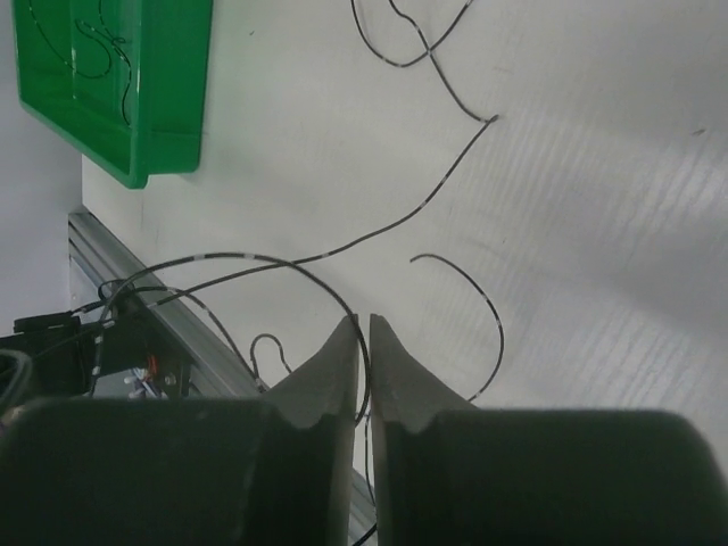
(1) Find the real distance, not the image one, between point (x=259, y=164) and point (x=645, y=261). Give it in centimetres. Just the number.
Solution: 26.6
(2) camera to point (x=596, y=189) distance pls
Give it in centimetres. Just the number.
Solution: 18.6
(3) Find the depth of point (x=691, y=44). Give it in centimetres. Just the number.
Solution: 15.9
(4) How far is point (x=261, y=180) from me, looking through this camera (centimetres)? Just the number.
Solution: 34.1
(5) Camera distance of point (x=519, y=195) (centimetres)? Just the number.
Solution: 20.8
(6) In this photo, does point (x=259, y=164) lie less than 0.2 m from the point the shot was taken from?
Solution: No.
